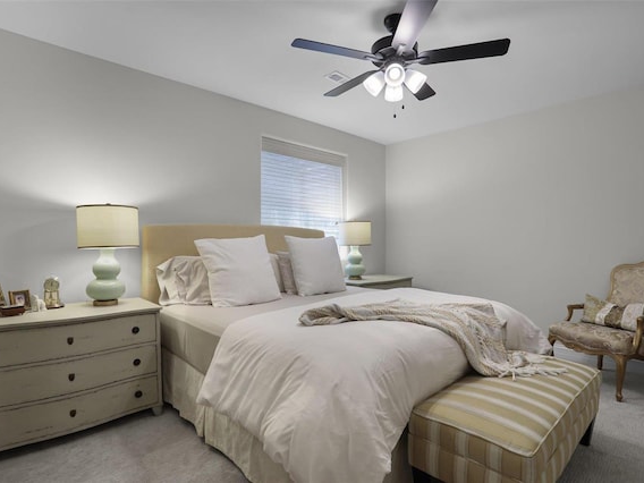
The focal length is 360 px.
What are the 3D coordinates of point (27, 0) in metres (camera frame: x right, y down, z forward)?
(-1.67, -1.37, 2.05)

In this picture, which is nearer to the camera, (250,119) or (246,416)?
(246,416)

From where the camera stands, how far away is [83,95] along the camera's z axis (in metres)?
2.61

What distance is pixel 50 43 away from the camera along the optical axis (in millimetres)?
2474

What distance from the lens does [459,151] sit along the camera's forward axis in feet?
14.3

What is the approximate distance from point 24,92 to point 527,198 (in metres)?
4.46

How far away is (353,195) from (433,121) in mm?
1289

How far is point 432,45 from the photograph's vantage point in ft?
8.33

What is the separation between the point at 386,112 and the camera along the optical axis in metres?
3.84

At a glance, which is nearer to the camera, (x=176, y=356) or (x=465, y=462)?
(x=465, y=462)

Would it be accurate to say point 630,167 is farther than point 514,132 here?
No

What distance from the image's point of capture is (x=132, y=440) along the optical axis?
207 cm

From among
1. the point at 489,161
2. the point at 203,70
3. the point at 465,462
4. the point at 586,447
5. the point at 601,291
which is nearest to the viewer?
the point at 465,462

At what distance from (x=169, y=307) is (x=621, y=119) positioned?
4205 millimetres

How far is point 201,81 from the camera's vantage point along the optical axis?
10.1 ft

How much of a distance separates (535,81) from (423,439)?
3061 millimetres

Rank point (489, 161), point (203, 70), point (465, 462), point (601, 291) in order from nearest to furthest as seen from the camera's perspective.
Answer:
point (465, 462), point (203, 70), point (601, 291), point (489, 161)

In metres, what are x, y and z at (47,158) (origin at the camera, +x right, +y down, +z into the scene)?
(-1.89, -0.57, 2.47)

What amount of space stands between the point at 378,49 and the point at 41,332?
2.52m

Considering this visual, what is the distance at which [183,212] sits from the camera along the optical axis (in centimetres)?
313

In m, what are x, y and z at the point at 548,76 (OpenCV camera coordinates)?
(1.88, -1.37, 3.00)

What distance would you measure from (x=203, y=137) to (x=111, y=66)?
2.75ft

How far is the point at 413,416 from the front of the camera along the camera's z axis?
1456mm
